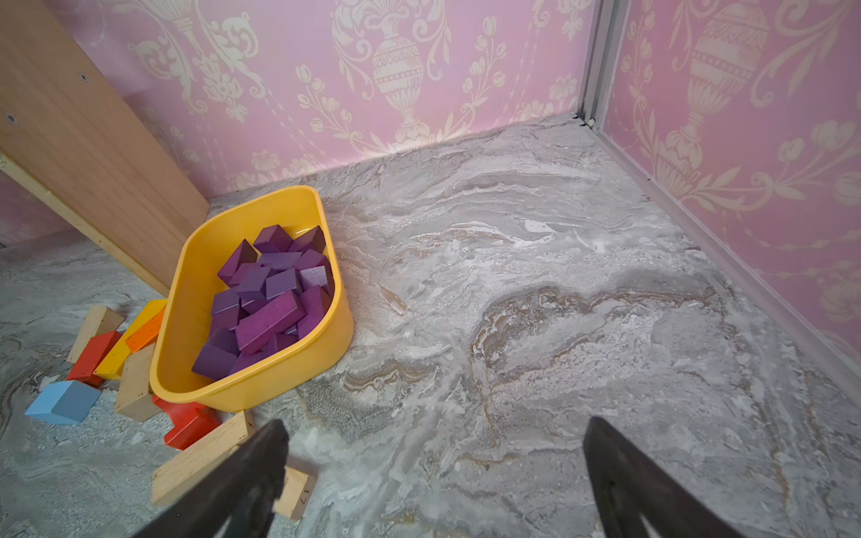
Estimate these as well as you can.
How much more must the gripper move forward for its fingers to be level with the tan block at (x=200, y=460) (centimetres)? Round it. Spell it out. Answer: nine centimetres
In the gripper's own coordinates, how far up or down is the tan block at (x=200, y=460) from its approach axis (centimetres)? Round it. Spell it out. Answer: fifteen centimetres down
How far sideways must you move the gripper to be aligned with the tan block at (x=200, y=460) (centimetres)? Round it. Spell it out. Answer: nineteen centimetres left
